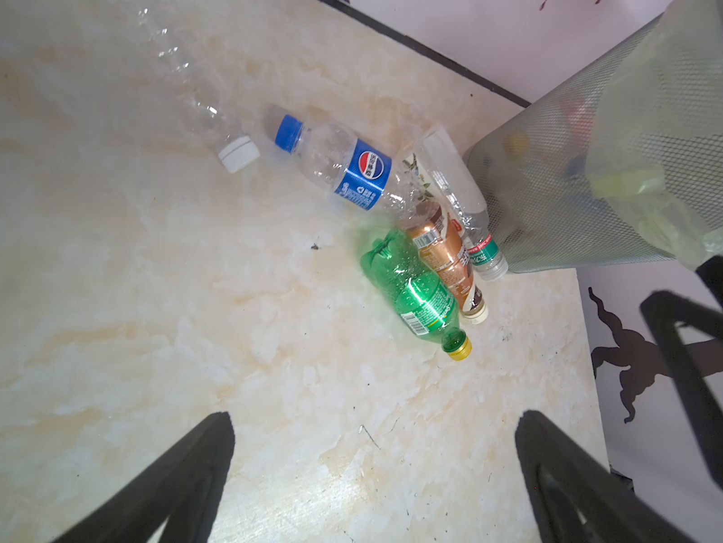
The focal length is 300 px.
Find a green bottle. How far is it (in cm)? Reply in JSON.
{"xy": [399, 274], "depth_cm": 31.0}
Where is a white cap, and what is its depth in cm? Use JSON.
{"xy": [239, 153], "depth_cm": 26.0}
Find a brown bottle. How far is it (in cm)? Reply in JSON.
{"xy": [444, 255], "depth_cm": 34.2}
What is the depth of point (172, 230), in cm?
25.0
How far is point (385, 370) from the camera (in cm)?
33.8
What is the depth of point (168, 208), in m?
0.251
